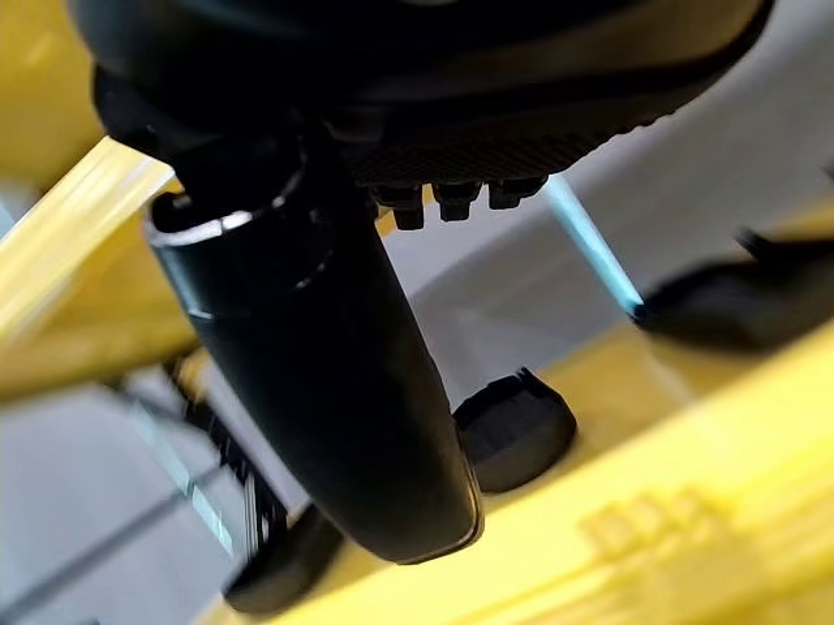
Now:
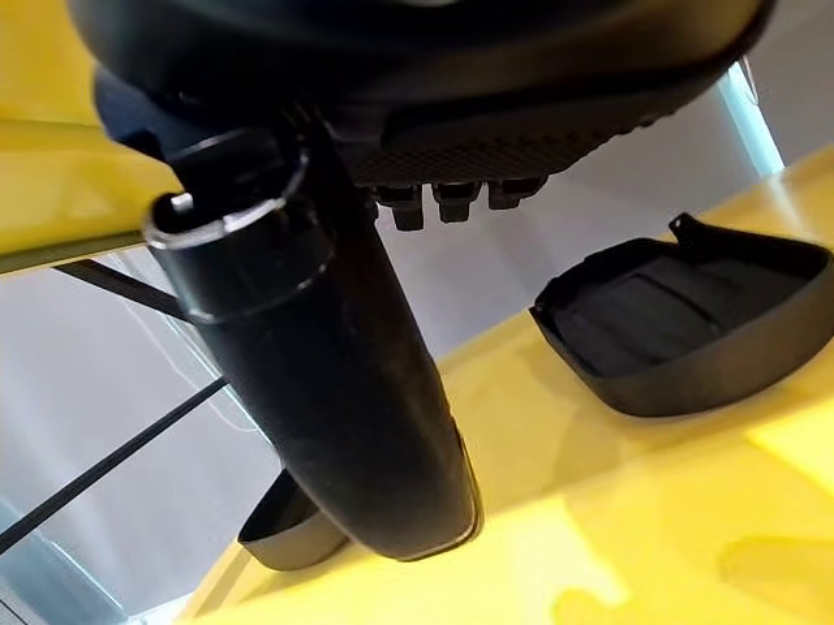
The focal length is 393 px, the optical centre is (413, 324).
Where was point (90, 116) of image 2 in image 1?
[147, 341]
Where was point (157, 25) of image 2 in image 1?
on the gripper
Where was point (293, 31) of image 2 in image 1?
on the gripper
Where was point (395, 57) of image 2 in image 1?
on the gripper
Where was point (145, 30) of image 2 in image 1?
on the gripper
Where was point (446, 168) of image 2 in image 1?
on the gripper
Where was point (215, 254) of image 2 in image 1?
on the gripper
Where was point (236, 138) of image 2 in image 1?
on the gripper
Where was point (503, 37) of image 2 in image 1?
on the gripper
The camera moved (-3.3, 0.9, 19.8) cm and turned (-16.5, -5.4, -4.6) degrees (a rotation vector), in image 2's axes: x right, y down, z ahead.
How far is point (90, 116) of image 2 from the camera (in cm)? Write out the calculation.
In image 1: (147, 341)
Lens distortion: small
Without the rotation = (147, 341) rotated by (16.5, 5.4, 4.6) degrees = (194, 208)
Parallax in x = 194 − 90 = 104 px
Pixels from centre = 194 − 413 = -219 px
Depth = (focal length × move right − pixels from centre × move ahead) ÷ parallax = (393 × (-3.3) − (-219) × 19.8) ÷ 104 = (-1296.9 − (-4336.2)) ÷ 104 = 3039.3 ÷ 104 = 29.2 cm
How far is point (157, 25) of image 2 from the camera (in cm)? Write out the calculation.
In image 1: it moves with the camera, so can't triangulate
Estimated depth ≈ 4.1 cm
